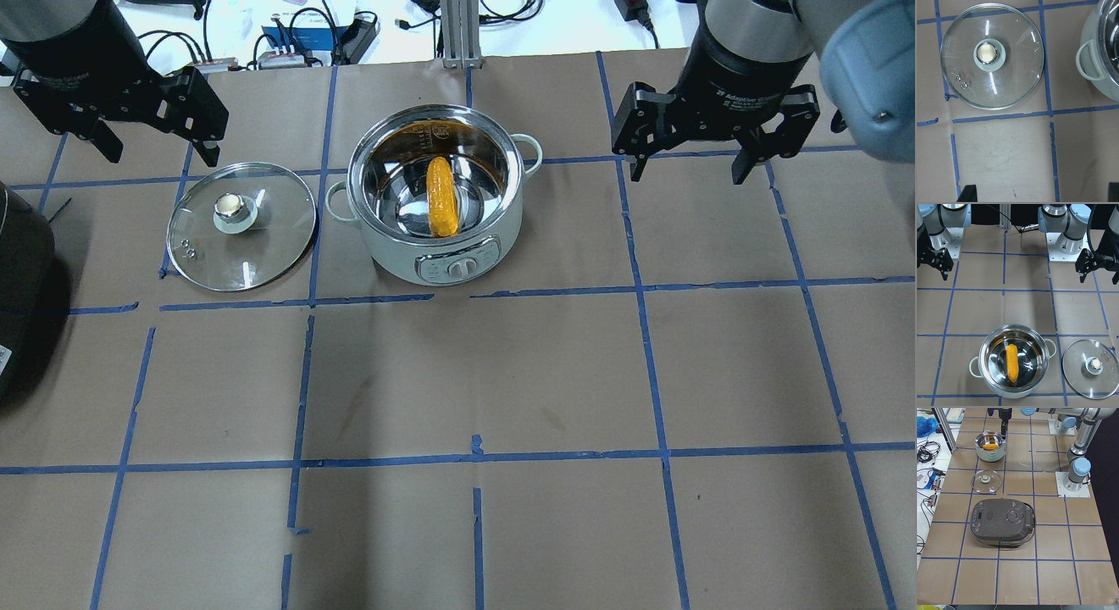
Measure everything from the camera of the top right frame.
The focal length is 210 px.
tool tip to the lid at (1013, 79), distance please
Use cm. Around 36.6 centimetres to the lid at (1013, 79).
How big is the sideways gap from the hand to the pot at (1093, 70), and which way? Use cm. 11.1 centimetres to the right or so.
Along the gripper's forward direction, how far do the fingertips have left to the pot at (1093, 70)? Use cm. Around 23.6 centimetres to go.
